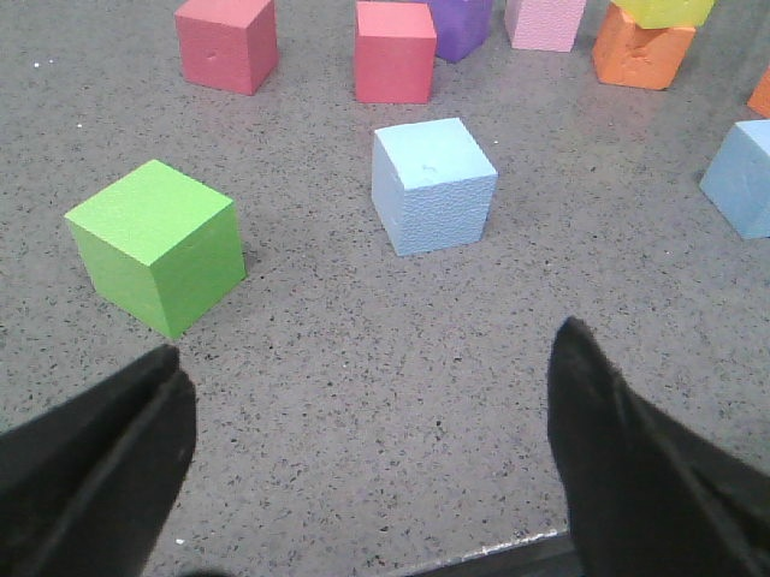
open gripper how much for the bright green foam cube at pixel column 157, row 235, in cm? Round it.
Roughly 9 centimetres.

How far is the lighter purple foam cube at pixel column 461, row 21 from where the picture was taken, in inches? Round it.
Roughly 21 inches.

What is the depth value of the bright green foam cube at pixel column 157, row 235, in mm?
Roughly 297 millimetres.

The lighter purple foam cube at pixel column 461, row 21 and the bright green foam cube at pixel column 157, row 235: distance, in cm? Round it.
Roughly 36 centimetres.

